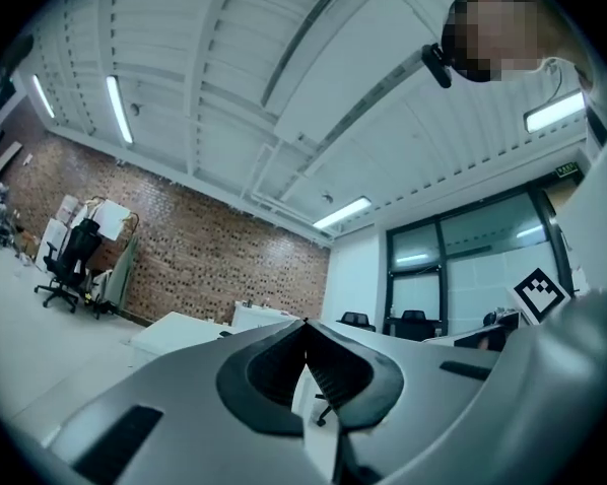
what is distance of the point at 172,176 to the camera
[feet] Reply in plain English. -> I'd say 7.0 ft.
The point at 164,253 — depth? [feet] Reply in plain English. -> That's 6.2 ft.
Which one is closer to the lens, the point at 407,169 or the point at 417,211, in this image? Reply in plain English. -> Pretty sure it's the point at 407,169.
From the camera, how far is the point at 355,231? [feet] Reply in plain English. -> It's about 10.2 ft away.
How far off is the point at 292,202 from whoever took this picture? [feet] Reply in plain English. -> It's about 9.7 ft away.
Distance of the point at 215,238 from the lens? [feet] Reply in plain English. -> The point at 215,238 sits about 7.8 ft away.
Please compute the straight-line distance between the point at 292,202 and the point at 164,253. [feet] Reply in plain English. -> It's about 7.9 ft.
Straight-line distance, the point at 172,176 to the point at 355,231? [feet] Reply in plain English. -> That's roughly 12.1 ft.
